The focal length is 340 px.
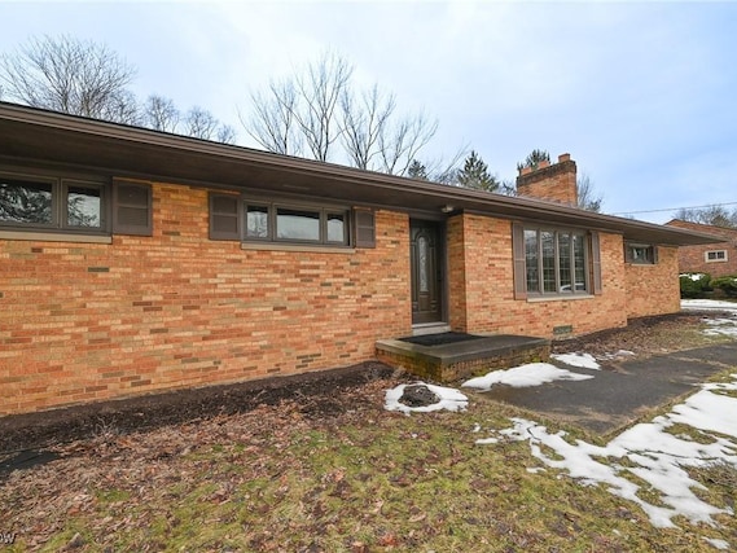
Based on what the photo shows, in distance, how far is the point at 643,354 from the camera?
6.17 m

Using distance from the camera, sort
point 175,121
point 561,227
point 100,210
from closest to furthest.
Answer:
point 100,210 < point 561,227 < point 175,121

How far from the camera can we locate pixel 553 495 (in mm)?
2207

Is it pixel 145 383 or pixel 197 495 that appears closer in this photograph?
pixel 197 495

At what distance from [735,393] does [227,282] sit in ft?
20.7

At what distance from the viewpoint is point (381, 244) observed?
5.79 meters

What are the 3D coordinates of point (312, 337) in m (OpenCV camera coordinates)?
(-0.85, 0.92, 5.06)

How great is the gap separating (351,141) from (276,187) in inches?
524

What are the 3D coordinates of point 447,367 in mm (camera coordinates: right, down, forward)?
(1038, 1202, 4516)

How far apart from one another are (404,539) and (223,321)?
3.45m

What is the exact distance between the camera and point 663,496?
220 cm

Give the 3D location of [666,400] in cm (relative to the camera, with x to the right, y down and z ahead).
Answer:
(327, 137, 383)

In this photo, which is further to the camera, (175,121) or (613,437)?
(175,121)

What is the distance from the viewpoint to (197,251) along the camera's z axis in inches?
169

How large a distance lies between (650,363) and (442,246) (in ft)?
12.5

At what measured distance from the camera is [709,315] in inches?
467

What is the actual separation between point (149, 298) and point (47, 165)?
1.73 meters

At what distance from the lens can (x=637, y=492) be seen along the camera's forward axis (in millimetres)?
2238

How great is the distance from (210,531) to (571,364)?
5.46 m

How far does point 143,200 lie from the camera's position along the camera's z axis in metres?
3.99

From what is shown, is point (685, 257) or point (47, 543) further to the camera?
point (685, 257)

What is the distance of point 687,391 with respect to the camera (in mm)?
4126

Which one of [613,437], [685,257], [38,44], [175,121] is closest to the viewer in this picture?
[613,437]
